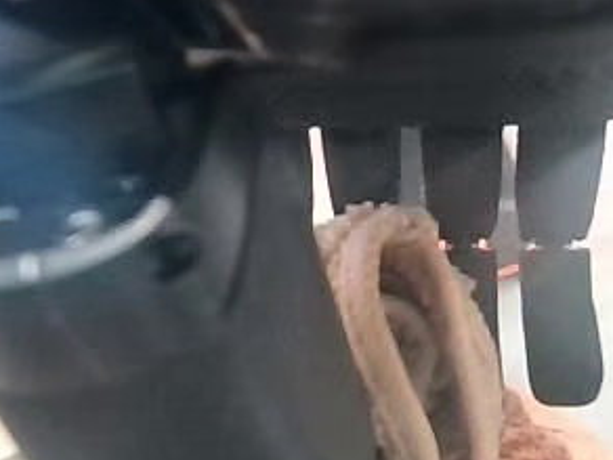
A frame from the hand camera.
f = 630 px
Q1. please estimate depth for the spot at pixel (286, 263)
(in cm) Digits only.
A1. 6.4

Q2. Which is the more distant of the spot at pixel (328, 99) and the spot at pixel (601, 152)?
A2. spot at pixel (601, 152)

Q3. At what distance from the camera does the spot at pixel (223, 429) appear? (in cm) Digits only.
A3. 6.1

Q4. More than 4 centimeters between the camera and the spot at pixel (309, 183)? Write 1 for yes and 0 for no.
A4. 1

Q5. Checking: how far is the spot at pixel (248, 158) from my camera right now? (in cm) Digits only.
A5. 6.1

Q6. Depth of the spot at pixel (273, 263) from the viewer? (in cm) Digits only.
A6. 6.2

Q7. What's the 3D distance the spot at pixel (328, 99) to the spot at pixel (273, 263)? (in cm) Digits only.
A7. 1.7

